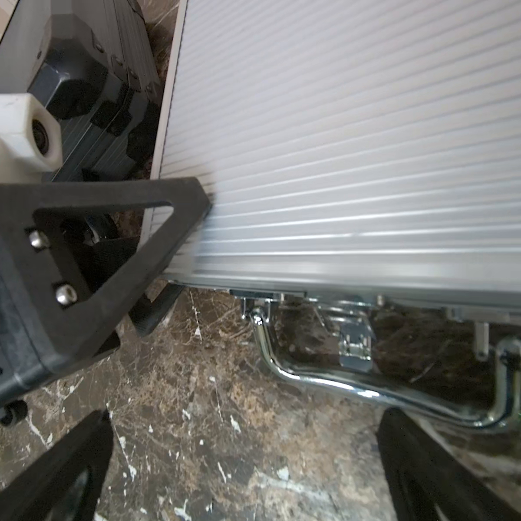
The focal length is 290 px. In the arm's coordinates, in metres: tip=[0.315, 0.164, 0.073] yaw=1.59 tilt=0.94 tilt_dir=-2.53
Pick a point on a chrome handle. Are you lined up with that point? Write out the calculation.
Chrome handle: pixel (361, 386)
Spot straight below the gripper: (324, 399)
Gap right in the image ~ 0.019 m
Gap up in the image ~ 0.007 m
Image right, in the arm's axes = (cos(yaw), sin(yaw)) = (cos(1.59), sin(1.59)) = (-0.019, 1.000)
Image up, in the arm's axes = (-sin(yaw), cos(yaw)) = (-1.000, -0.019)
Move = gap right * image right + gap up * image up = 0.019 * (-0.019, 1.000) + 0.007 * (-1.000, -0.019) = (-0.007, 0.019) m
Target = tip + move = (0.315, 0.164) + (-0.007, 0.019) = (0.308, 0.183) m
Distance to move = sqrt((-0.007)**2 + 0.019**2) = 0.02025 m
Lined up (within 0.02 m)? 0.02025 >= 0.02, so no
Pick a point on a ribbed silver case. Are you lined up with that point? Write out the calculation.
Ribbed silver case: pixel (418, 149)
Spot straight below the gripper: (324, 399)
Gap right in the image ~ 0.058 m
Gap up in the image ~ 0.074 m
Image right, in the arm's axes = (cos(yaw), sin(yaw)) = (cos(1.59), sin(1.59)) = (-0.019, 1.000)
Image up, in the arm's axes = (-sin(yaw), cos(yaw)) = (-1.000, -0.019)
Move = gap right * image right + gap up * image up = 0.058 * (-0.019, 1.000) + 0.074 * (-1.000, -0.019) = (-0.075, 0.057) m
Target = tip + move = (0.315, 0.164) + (-0.075, 0.057) = (0.240, 0.221) m
Distance to move = sqrt((-0.075)**2 + 0.057**2) = 0.094 m
Lined up (within 0.02 m)? 0.094 >= 0.02, so no
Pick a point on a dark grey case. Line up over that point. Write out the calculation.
Dark grey case: pixel (74, 55)
Spot straight below the gripper: (324, 399)
Gap right in the image ~ -0.127 m
Gap up in the image ~ 0.200 m
Image right, in the arm's axes = (cos(yaw), sin(yaw)) = (cos(1.59), sin(1.59)) = (-0.019, 1.000)
Image up, in the arm's axes = (-sin(yaw), cos(yaw)) = (-1.000, -0.019)
Move = gap right * image right + gap up * image up = -0.127 * (-0.019, 1.000) + 0.200 * (-1.000, -0.019) = (-0.198, -0.131) m
Target = tip + move = (0.315, 0.164) + (-0.198, -0.131) = (0.117, 0.033) m
Distance to move = sqrt((-0.198)**2 + (-0.131)**2) = 0.237 m
Already lined up (within 0.02 m)? 0.237 >= 0.02, so no
